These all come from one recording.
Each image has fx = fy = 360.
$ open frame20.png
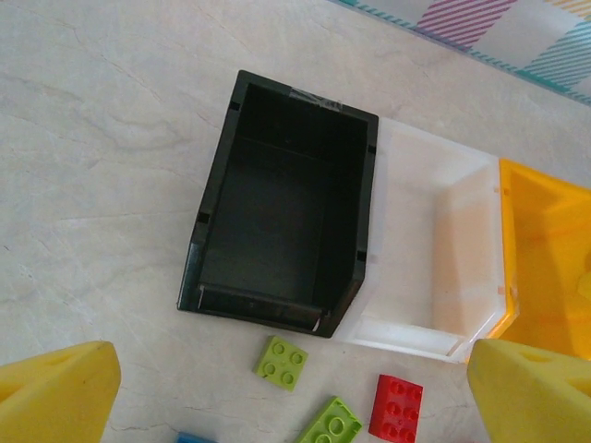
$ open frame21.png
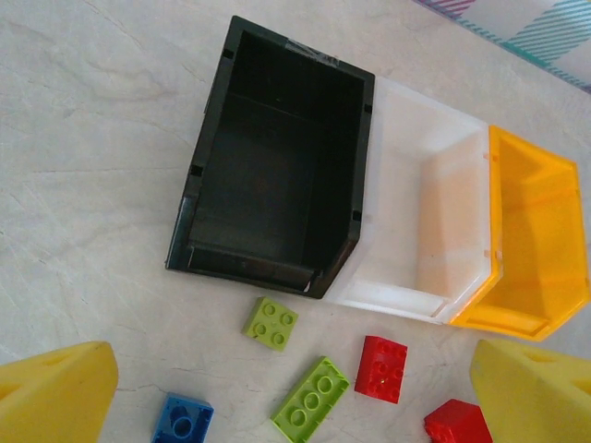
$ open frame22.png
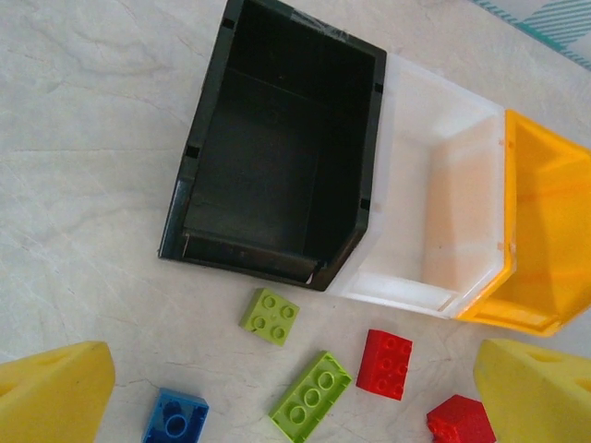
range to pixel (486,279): 28.0 cm.
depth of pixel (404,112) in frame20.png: 41.7 cm.
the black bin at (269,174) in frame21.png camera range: 32.1 cm.
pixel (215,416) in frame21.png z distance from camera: 26.5 cm.
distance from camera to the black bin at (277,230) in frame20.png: 32.7 cm.
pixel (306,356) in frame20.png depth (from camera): 28.5 cm.
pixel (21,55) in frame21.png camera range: 27.3 cm.
